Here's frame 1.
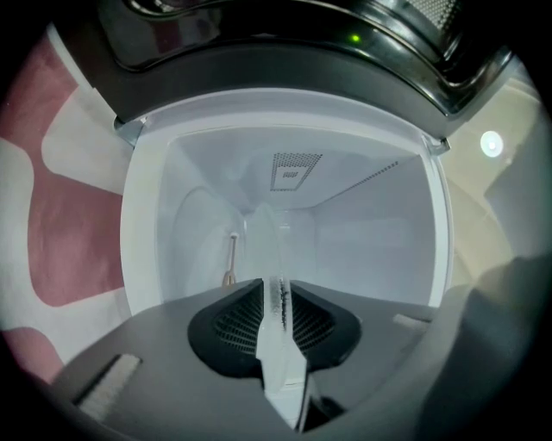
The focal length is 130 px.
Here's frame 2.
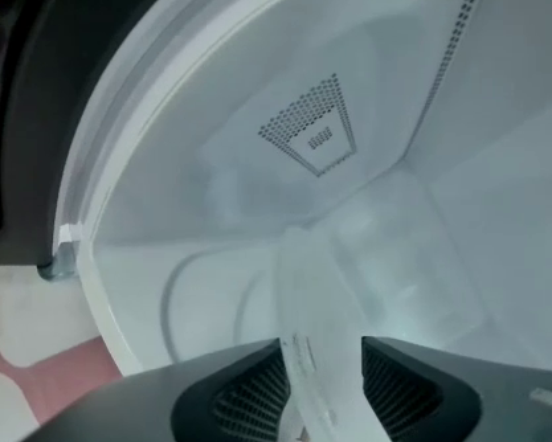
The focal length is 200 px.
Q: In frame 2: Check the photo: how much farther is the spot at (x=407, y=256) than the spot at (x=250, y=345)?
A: Estimated 13.7 centimetres.
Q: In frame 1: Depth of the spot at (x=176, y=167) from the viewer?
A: The camera is 6.1 centimetres from the spot at (x=176, y=167).
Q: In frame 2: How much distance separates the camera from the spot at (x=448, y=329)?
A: It's 17.9 centimetres away.
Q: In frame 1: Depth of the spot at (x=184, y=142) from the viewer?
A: Roughly 5.7 centimetres from the viewpoint.
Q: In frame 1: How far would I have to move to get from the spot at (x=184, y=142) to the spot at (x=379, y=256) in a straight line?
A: Just about 20.6 centimetres.
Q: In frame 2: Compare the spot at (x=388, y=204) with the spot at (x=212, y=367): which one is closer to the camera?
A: The spot at (x=212, y=367) is the nearer one.
